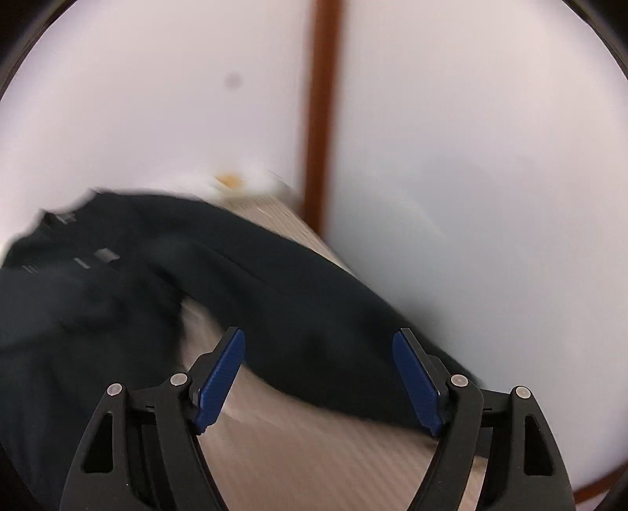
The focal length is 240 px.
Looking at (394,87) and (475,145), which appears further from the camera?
(394,87)

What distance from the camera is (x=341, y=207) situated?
468 millimetres

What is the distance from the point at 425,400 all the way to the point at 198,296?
227 mm

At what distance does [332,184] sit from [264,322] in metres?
0.35

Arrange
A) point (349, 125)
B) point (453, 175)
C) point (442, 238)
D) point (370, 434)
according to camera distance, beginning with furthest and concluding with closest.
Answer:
point (349, 125)
point (442, 238)
point (453, 175)
point (370, 434)

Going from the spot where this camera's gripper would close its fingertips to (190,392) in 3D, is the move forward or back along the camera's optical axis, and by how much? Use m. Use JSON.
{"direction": "back", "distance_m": 0.065}

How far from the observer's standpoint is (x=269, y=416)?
0.15m

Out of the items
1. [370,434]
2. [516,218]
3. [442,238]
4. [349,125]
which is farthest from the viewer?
[349,125]

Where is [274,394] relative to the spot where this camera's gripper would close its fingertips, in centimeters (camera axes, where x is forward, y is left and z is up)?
(3.6, 3.3, -6.2)

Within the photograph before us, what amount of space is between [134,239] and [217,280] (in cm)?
18.0

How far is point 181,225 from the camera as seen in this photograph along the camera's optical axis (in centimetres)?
29.4

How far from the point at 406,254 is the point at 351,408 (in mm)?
255

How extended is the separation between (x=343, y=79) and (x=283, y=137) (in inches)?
7.12

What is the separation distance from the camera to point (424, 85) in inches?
8.71

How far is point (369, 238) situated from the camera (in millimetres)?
421

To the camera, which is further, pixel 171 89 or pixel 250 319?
pixel 171 89

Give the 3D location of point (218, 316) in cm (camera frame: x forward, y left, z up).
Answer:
(21.8, 9.5, -4.8)

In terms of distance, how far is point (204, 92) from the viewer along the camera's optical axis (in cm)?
32.6

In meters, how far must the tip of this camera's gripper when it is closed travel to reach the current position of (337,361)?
0.07

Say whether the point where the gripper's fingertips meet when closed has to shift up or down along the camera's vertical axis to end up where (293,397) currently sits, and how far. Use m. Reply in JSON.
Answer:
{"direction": "down", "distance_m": 0.064}

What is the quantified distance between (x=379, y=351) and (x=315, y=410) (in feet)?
0.24

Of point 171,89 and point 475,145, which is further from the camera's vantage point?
point 171,89

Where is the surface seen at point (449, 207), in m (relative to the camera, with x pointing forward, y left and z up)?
(0.262, -0.168, 0.075)

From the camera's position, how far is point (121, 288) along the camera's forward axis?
20.7 centimetres

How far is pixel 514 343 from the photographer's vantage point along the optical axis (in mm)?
208

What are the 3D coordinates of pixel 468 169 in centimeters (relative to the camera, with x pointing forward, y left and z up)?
(22.1, -17.7, 11.3)

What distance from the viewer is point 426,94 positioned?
226 millimetres
